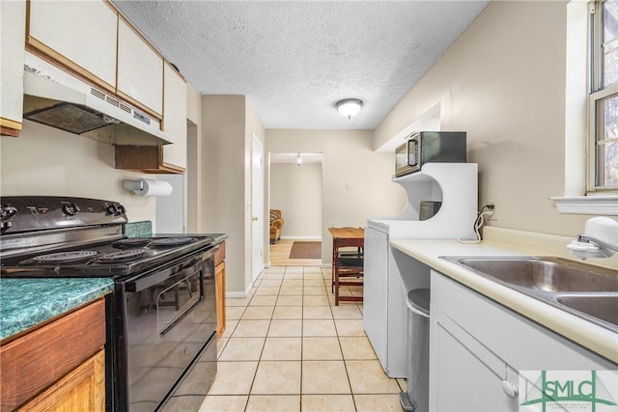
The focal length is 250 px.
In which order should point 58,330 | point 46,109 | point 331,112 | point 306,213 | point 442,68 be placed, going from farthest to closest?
point 306,213 → point 331,112 → point 442,68 → point 46,109 → point 58,330

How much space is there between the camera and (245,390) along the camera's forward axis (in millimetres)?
1544

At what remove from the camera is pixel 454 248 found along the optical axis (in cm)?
135

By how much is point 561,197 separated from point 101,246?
227cm

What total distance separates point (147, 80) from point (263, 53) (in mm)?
1020

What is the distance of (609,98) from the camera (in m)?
1.07

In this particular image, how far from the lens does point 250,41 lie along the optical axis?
6.66 ft

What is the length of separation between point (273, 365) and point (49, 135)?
6.07 ft

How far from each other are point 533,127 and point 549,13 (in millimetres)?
526

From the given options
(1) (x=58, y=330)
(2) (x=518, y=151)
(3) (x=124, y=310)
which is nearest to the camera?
(1) (x=58, y=330)

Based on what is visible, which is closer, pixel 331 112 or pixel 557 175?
pixel 557 175

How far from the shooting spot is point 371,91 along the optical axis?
2.93 m

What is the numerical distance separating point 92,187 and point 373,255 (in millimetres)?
1876

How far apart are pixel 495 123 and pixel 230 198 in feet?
8.69

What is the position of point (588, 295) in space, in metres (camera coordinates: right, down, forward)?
(0.76, 0.24, 0.69)

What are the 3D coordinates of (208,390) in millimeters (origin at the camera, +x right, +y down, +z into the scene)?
(-593, 1083, 1496)

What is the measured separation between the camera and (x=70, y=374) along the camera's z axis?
2.22ft

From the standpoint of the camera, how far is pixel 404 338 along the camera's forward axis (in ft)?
5.35

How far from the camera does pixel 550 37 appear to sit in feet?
3.98

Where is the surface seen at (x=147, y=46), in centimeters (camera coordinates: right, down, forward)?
(-99, -97, 155)

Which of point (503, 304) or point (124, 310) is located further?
point (124, 310)

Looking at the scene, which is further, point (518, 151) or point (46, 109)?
point (518, 151)

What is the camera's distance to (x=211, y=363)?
154cm
